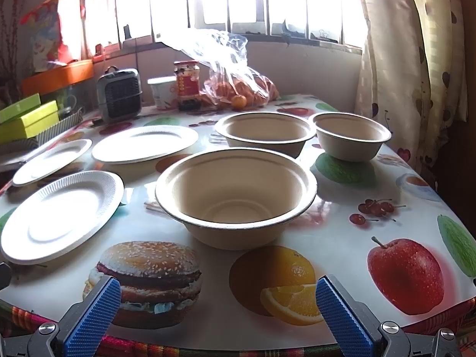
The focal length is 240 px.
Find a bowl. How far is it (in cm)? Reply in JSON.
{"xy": [235, 198], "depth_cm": 24.2}
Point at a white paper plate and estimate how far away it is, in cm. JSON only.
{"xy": [154, 141], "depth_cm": 39.3}
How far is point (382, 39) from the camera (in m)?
0.397
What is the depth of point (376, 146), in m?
0.255
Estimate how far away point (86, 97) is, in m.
0.748
